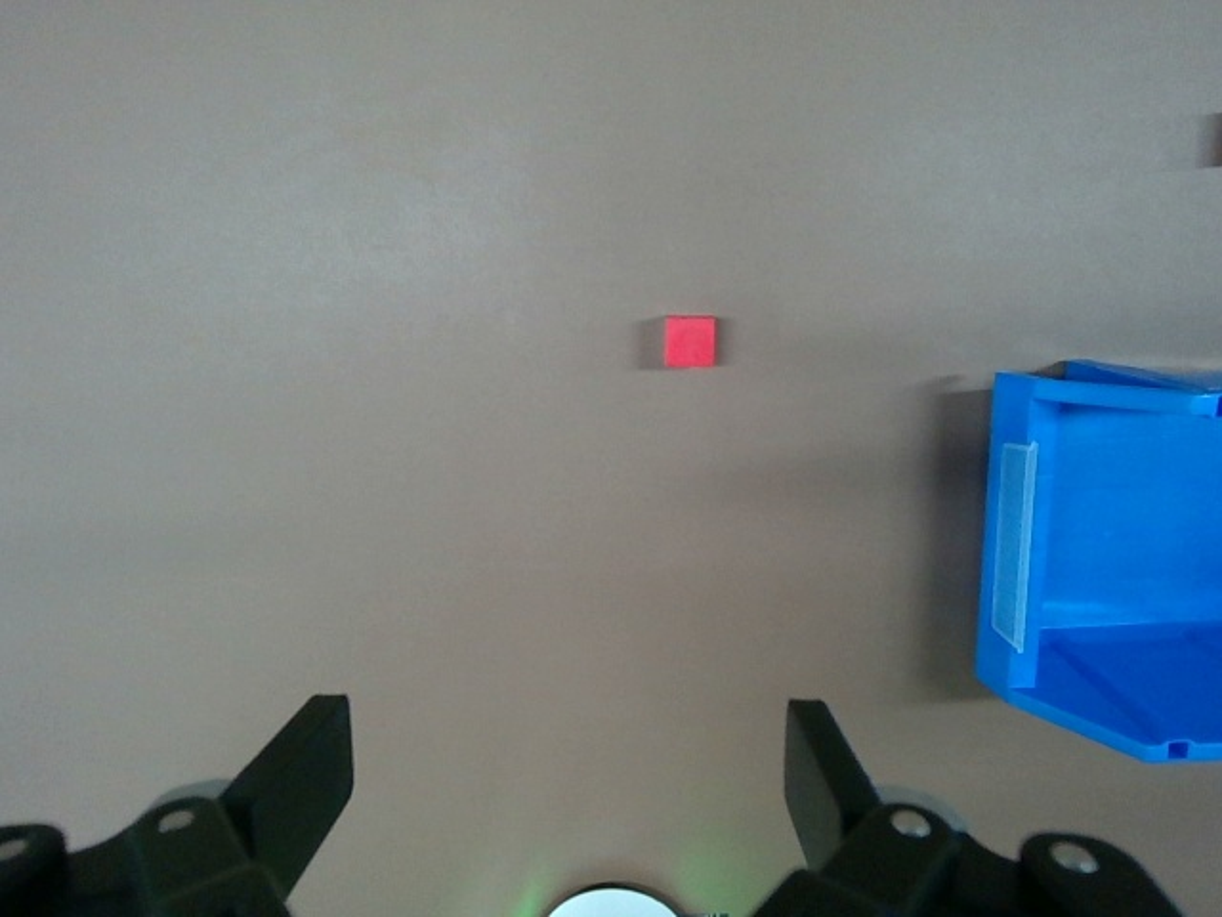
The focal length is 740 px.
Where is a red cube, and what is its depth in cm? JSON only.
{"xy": [690, 348], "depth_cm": 54.6}
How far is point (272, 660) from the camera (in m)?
0.640
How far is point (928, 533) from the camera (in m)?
0.590
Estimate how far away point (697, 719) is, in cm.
63.7
